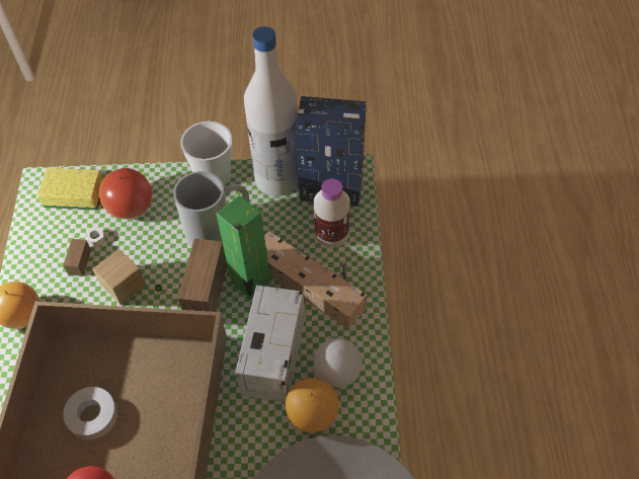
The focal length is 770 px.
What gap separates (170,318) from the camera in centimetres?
105.8

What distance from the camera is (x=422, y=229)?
193.5 centimetres

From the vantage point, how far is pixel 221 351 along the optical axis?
3.488 ft

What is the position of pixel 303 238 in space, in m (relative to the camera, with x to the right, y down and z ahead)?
(-0.025, -0.002, 1.200)

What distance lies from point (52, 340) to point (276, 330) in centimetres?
34.0

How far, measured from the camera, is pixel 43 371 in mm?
1077

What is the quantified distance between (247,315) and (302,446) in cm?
22.1

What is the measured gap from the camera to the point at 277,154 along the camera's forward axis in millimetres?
1161

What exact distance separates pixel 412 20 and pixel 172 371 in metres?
1.620

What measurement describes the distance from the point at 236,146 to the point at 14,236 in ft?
3.135

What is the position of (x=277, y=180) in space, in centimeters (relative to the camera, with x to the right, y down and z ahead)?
(-6.5, -9.2, 121.3)

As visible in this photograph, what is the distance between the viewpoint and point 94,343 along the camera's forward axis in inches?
43.29

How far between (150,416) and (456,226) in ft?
3.619

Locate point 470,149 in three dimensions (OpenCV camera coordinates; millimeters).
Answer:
(404, -241, 2077)

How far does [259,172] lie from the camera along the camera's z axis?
1210mm

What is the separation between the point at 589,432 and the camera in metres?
1.635

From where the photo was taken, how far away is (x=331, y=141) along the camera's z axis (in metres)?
1.109
